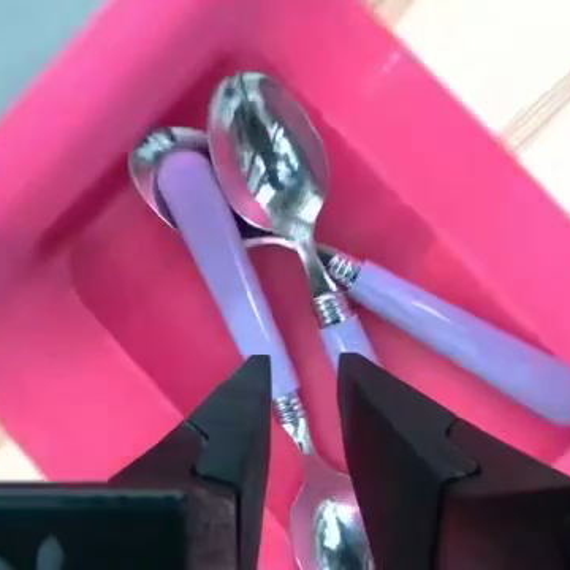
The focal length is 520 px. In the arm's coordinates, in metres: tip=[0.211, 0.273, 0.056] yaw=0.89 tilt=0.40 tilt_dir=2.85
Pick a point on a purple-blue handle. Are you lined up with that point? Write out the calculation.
Purple-blue handle: at (187, 184)
Where the gripper would land: (324, 350)
Offset right in the image ~ -0.041 m
Offset up in the image ~ 0.053 m
Image right, in the arm's axes = (cos(yaw), sin(yaw)) = (cos(0.89), sin(0.89)) = (0.629, 0.777)
Image up, in the arm's axes = (-sin(yaw), cos(yaw)) = (-0.777, 0.629)
Move = offset right * image right + offset up * image up = -0.041 * (0.629, 0.777) + 0.053 * (-0.777, 0.629) = (-0.067, 0.001) m
Target = tip + move = (0.211, 0.273) + (-0.067, 0.001) = (0.144, 0.274) m
Distance to move = sqrt((-0.067)**2 + 0.001**2) = 0.067 m
Lined up (within 0.02 m)? 0.067 >= 0.02, so no
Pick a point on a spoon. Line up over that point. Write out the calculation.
Spoon: at (265, 144)
Where the gripper would land: (324, 350)
Offset right in the image ~ -0.015 m
Offset up in the image ~ 0.061 m
Image right, in the arm's axes = (cos(yaw), sin(yaw)) = (cos(0.89), sin(0.89)) = (0.629, 0.777)
Image up, in the arm's axes = (-sin(yaw), cos(yaw)) = (-0.777, 0.629)
Move = offset right * image right + offset up * image up = -0.015 * (0.629, 0.777) + 0.061 * (-0.777, 0.629) = (-0.057, 0.027) m
Target = tip + move = (0.211, 0.273) + (-0.057, 0.027) = (0.154, 0.300) m
Distance to move = sqrt((-0.057)**2 + 0.027**2) = 0.063 m
Lined up already (within 0.02 m)? 0.063 >= 0.02, so no
